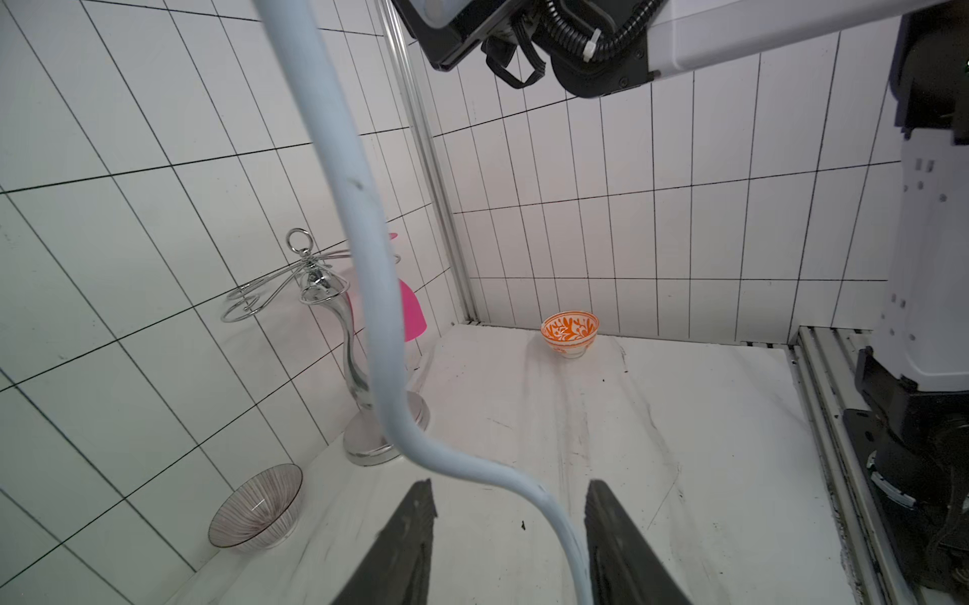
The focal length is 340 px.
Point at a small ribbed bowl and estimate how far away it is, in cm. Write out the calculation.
Pixel: (254, 522)
Edge pixels: (239, 487), (283, 539)
Apparent size = √((283 − 239)² + (539 − 487)²) = 68 px
Actual size ≈ 9.2 cm
Depth = focal length × actual size / apparent size = 340 × 9.2 / 68 = 46.0 cm
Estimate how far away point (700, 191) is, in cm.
58.9
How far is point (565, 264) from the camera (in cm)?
79.8
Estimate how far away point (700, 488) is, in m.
0.420
